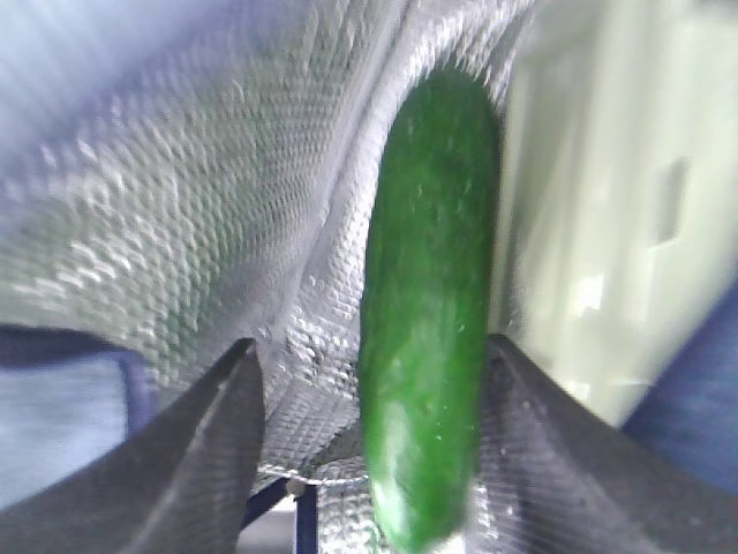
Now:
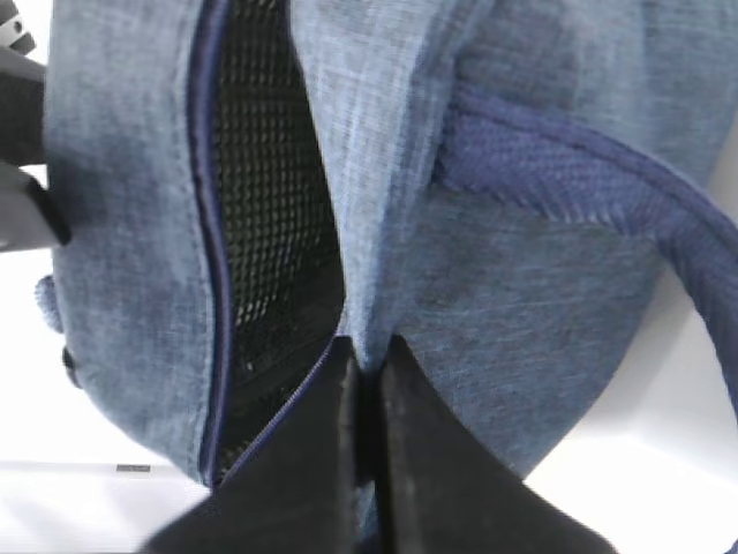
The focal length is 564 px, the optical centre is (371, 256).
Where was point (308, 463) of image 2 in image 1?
on the gripper
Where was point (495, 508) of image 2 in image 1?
on the gripper
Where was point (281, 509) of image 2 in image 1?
on the gripper
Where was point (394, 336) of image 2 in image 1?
on the gripper
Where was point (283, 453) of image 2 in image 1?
on the gripper
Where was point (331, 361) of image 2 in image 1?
on the gripper
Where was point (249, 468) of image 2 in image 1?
on the gripper
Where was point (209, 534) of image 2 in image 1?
on the gripper
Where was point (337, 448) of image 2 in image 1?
on the gripper
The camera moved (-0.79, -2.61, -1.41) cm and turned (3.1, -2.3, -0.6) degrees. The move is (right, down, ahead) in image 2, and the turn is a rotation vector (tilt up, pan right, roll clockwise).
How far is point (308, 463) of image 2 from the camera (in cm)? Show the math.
In image 1: it moves with the camera, so can't triangulate
Depth ≈ 7.4 cm
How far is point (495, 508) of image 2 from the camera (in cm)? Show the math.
In image 1: it moves with the camera, so can't triangulate
Depth ≈ 6.3 cm
